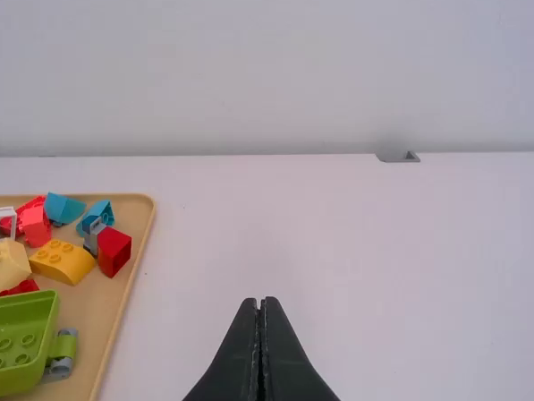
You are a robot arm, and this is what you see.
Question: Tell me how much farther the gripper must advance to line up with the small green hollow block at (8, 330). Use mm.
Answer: 126 mm

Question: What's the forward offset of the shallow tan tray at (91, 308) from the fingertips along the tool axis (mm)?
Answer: 166 mm

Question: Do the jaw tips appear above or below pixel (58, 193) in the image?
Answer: Below

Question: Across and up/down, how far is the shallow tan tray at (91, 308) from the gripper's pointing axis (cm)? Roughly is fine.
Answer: 15 cm left; 16 cm down

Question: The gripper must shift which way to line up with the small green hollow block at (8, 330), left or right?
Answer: Left

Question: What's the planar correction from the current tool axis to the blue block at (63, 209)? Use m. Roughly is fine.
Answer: 0.22 m left; 0.13 m down

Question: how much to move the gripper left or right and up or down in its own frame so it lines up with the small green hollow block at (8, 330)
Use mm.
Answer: 195 mm left; 146 mm down

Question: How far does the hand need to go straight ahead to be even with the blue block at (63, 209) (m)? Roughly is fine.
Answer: 0.28 m

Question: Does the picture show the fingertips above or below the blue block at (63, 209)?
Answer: Below

